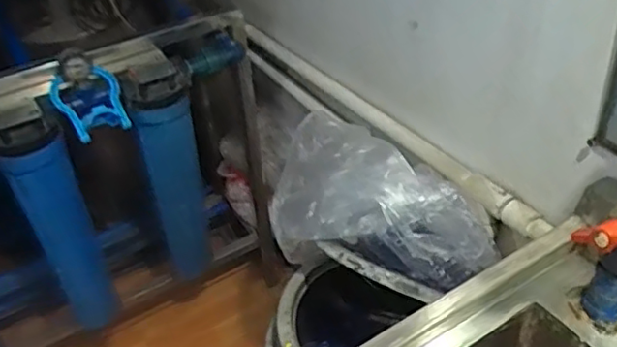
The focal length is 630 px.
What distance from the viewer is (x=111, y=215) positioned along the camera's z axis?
6.109ft

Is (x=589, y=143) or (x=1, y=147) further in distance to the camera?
(x=1, y=147)

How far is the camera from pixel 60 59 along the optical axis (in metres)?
1.170

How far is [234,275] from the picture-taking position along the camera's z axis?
192.7cm

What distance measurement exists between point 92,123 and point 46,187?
191mm

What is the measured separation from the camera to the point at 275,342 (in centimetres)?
106.2

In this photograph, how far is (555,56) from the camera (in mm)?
801

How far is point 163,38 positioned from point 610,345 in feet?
3.318

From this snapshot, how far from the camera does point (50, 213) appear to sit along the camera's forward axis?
52.64 inches

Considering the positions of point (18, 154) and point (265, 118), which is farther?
point (265, 118)

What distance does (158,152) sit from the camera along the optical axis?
1343 millimetres

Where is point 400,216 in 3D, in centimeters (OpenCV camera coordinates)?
(13.0, 6.1, 87.6)

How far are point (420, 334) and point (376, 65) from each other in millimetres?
880

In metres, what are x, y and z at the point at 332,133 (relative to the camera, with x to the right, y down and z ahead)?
(0.040, -0.065, 1.020)

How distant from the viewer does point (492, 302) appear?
700 mm

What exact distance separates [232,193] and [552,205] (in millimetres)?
1133

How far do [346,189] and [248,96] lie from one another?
648 millimetres

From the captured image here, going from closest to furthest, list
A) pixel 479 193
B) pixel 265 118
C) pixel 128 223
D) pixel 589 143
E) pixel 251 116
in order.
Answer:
pixel 589 143 → pixel 479 193 → pixel 251 116 → pixel 265 118 → pixel 128 223

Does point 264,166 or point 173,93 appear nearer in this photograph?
point 173,93

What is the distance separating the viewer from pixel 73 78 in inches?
45.87

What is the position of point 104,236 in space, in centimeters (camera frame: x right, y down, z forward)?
(-61.0, 18.7, 189.7)

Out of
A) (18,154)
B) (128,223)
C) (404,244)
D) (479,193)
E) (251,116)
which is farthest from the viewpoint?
(128,223)

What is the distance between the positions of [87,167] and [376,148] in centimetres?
92.4
